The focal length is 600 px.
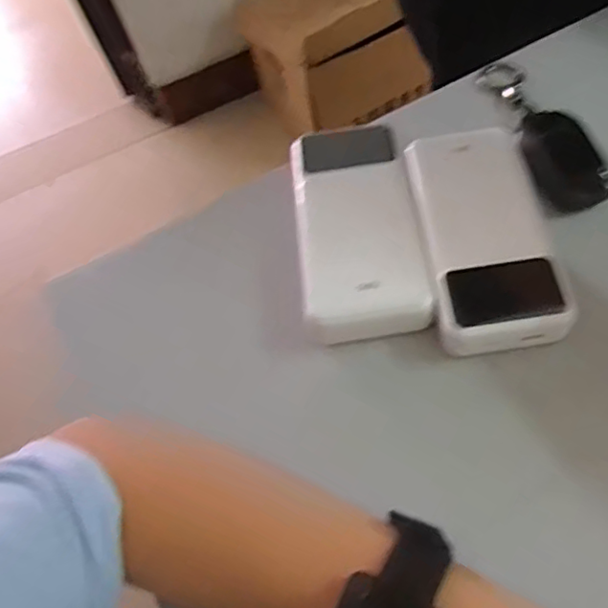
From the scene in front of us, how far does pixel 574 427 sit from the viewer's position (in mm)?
291

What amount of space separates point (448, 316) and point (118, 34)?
129.3cm

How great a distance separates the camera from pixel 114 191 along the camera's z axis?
1.649 metres

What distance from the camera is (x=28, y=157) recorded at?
157.9 cm

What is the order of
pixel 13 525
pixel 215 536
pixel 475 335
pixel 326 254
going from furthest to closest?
pixel 326 254 > pixel 475 335 > pixel 215 536 > pixel 13 525

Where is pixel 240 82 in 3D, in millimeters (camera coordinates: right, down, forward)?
(-152, -567, 1529)

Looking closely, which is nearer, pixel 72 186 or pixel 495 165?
pixel 495 165

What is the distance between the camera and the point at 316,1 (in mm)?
1378

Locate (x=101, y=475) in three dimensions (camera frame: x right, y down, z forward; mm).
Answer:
(-77, 66, 255)

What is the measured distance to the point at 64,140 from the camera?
5.152ft

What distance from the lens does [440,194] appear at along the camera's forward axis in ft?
1.116

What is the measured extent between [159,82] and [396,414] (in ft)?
4.310

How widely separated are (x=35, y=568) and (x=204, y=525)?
6.0 centimetres

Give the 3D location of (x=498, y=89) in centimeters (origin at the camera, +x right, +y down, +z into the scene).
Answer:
(14.2, -15.6, 40.9)

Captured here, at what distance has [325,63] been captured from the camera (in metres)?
1.186

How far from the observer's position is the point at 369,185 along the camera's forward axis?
1.191 ft

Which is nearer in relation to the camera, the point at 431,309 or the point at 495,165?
the point at 431,309

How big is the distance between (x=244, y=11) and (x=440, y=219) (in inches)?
48.07

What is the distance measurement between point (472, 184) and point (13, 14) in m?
2.402

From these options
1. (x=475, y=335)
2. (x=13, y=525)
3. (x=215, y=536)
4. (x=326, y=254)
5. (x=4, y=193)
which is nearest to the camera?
(x=13, y=525)

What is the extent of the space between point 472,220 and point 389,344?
0.085 meters

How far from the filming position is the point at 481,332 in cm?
29.6

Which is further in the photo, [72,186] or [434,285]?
[72,186]
